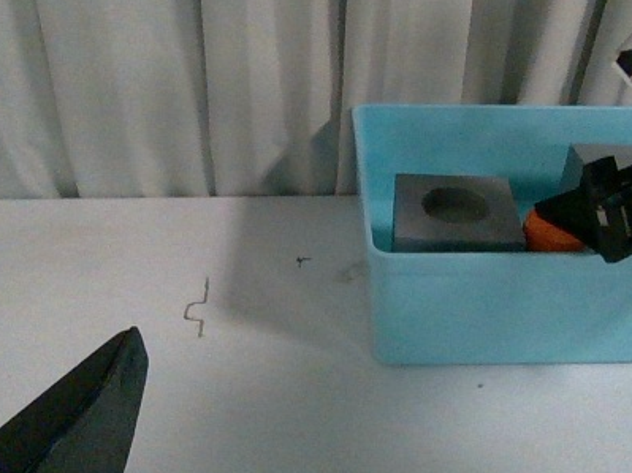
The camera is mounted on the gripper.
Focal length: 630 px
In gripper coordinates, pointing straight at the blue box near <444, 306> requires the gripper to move down.
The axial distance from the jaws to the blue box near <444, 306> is 24.2 cm.
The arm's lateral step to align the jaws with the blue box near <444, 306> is 6.4 cm to the right.
